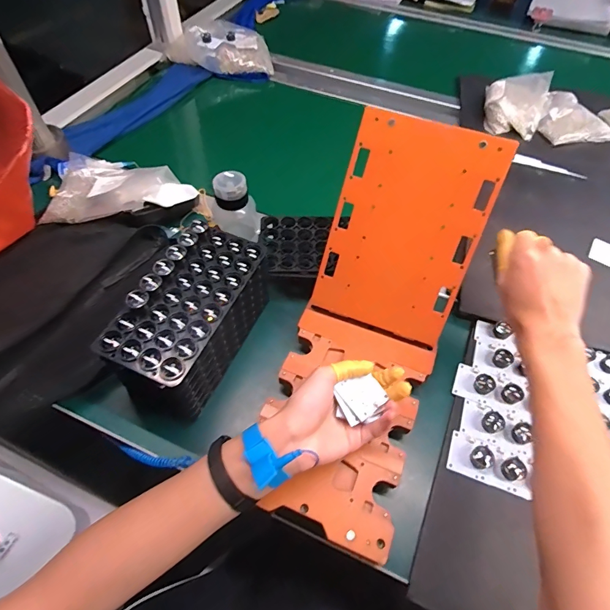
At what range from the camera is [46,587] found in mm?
323

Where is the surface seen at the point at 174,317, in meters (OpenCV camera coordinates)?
(-0.136, 0.013, 0.402)

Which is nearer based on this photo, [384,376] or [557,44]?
[384,376]

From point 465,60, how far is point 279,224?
3.313 ft

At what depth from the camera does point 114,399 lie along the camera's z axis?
0.455 metres

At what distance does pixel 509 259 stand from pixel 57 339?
0.529m

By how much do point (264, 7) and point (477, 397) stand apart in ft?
3.887

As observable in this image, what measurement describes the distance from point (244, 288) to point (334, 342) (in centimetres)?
13.0

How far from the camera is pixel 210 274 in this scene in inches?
17.10

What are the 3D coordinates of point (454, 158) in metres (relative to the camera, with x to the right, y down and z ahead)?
(0.156, -0.152, 0.402)

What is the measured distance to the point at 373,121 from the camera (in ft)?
1.355

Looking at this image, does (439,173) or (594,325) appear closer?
(439,173)

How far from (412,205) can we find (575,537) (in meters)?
0.319

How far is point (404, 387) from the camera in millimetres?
385

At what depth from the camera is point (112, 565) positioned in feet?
1.087

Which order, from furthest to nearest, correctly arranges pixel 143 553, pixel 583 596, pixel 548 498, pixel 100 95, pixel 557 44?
pixel 557 44 > pixel 100 95 > pixel 143 553 > pixel 548 498 > pixel 583 596

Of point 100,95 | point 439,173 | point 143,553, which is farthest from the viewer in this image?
point 100,95

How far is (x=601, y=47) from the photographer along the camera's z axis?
105.3cm

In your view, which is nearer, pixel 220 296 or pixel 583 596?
pixel 583 596

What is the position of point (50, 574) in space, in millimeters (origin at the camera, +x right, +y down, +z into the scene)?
(-219, 232, 331)

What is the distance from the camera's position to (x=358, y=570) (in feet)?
1.593

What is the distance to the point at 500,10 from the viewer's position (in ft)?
3.759

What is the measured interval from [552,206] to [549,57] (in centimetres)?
75.9
